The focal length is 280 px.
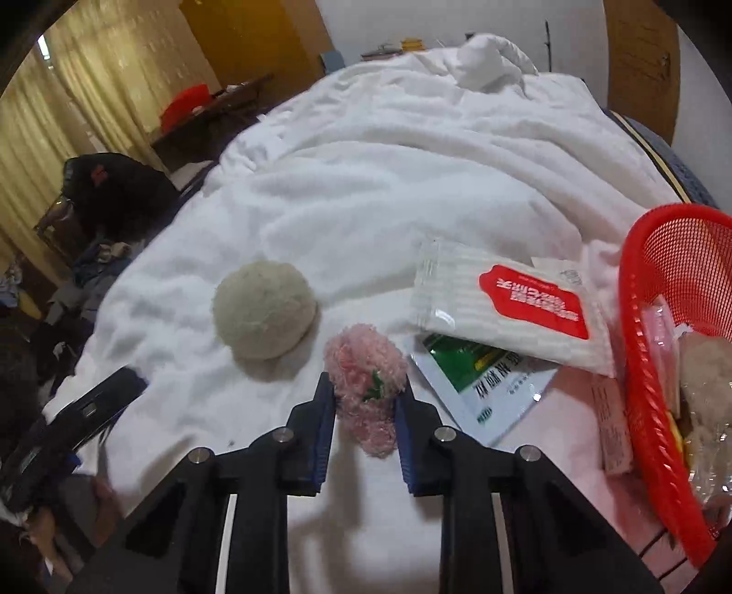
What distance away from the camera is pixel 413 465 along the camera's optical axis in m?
0.069

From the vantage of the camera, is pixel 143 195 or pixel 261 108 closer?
pixel 143 195

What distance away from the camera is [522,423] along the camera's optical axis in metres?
0.115

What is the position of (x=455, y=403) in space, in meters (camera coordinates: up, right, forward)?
(-0.045, 0.042, 0.121)

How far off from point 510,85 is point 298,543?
0.758 meters

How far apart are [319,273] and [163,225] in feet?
3.966

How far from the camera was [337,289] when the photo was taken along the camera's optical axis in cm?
19.1

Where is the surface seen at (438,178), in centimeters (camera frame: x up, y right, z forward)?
(11.0, 6.3, 21.8)

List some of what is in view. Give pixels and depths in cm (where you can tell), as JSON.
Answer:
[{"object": "red mesh basket", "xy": [659, 320]}, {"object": "pink fluffy toy", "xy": [366, 384], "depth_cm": 10.9}, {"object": "duvet", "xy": [411, 160], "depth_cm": 24.1}, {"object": "red label", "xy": [508, 306], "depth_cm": 13.7}, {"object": "green-and-white packet", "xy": [489, 384], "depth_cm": 12.5}]

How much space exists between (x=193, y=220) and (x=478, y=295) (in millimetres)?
272

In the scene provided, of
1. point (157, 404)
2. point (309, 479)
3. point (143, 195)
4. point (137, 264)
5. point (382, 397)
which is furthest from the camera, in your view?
point (143, 195)

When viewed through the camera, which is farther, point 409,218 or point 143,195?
point 143,195

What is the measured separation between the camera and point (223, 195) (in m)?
0.249

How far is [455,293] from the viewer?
0.463ft

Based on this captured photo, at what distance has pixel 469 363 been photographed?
129 millimetres

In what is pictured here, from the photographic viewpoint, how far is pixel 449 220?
0.180m

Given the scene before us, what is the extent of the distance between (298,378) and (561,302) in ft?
0.568

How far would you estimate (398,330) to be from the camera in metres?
0.156
